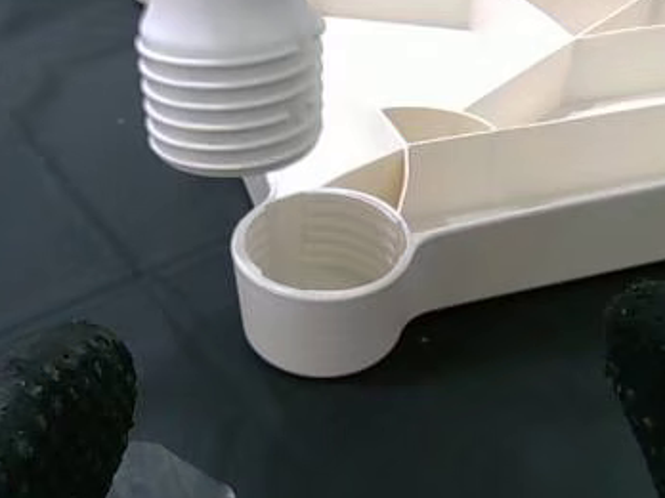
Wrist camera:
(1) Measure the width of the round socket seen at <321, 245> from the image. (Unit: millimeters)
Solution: Close to 51mm.
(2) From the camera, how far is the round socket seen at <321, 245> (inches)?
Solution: Approximately 10.2in.
